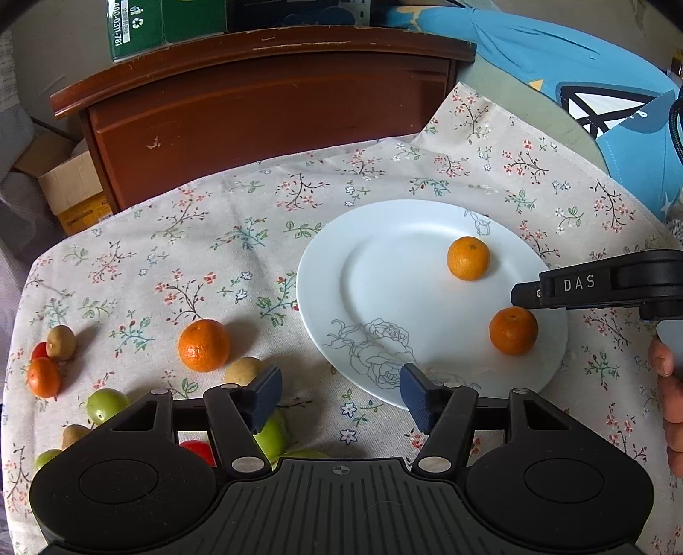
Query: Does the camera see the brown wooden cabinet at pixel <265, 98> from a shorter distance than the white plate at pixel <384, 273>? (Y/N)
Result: N.
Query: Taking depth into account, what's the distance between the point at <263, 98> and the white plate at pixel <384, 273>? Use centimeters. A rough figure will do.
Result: ~22 cm.
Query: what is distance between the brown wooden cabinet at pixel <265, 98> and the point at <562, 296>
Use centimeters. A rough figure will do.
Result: ~32 cm.
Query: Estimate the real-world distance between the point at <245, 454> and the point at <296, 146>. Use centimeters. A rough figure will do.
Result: ~35 cm.
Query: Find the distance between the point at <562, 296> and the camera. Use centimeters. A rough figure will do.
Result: ~13 cm.
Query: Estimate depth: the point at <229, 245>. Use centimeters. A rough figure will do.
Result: ~26 cm.
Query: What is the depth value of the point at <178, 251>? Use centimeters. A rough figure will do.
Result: ~25 cm.
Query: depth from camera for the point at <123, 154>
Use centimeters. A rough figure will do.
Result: ~25 cm.
